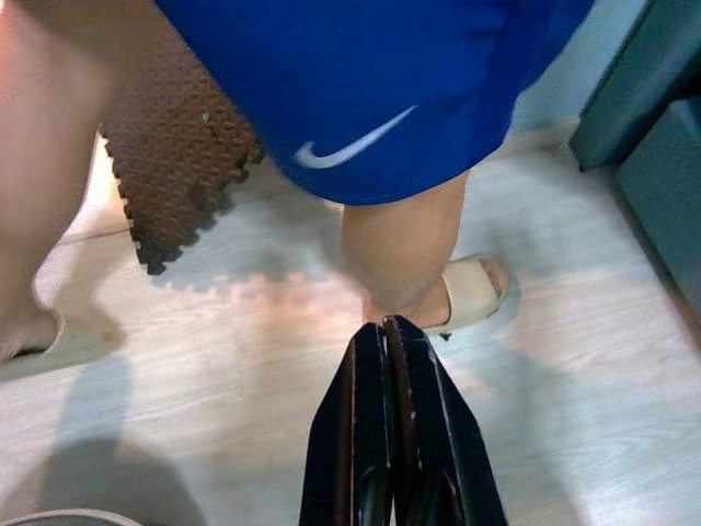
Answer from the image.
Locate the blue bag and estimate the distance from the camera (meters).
The camera can't see the blue bag from here.

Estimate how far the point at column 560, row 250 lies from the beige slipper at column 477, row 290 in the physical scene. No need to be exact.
0.20 m

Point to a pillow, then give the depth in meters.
No pillow in view, so I can't say.

